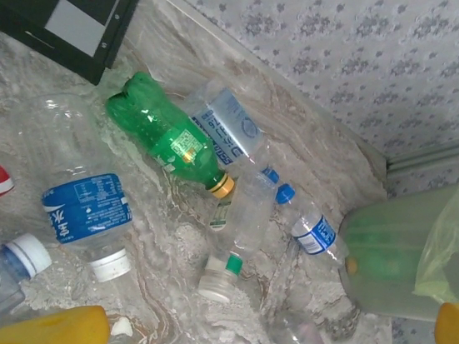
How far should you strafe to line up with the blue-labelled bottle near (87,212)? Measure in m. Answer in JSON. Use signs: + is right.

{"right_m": -0.148}

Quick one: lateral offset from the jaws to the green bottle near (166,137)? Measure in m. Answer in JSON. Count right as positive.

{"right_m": -0.107}

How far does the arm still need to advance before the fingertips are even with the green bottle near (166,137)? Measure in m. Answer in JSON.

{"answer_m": 0.262}

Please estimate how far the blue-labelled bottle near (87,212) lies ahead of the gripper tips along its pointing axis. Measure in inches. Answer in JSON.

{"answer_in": 6.4}

